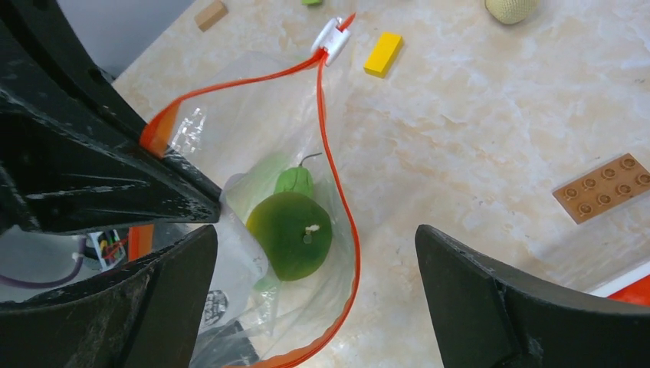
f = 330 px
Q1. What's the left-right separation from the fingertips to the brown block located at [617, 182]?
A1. right: 0.243 meters

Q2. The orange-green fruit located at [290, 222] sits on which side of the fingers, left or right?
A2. left

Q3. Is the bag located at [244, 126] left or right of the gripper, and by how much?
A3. left: 0.098 meters

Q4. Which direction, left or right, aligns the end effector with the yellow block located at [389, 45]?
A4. right

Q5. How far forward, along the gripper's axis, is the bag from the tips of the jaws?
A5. 0.252 meters

